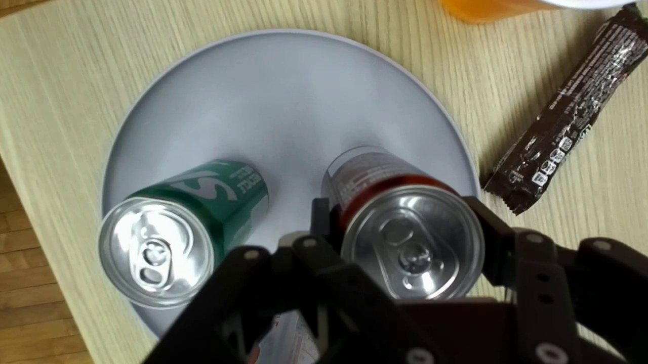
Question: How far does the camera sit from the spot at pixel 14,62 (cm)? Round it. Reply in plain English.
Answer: 26 cm or so.

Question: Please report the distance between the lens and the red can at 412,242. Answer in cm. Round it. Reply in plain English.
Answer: 14 cm from the camera.

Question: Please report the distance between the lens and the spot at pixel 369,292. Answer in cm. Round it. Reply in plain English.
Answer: Roughly 9 cm from the viewpoint.

